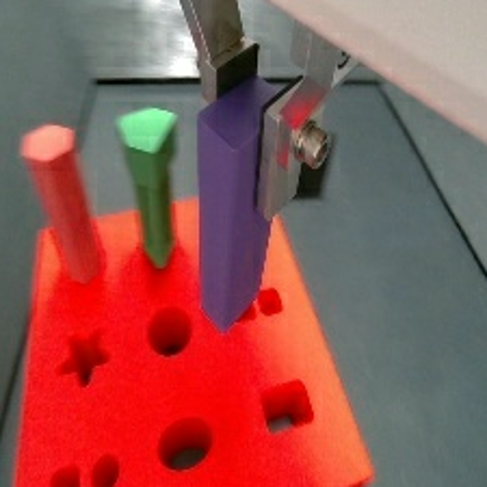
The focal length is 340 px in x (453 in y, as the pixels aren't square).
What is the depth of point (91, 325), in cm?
27.4
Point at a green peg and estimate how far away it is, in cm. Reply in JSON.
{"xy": [148, 141], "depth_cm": 23.4}
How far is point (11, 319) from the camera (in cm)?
30.9
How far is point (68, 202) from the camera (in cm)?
24.5
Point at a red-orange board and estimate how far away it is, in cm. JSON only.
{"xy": [128, 382], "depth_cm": 25.2}
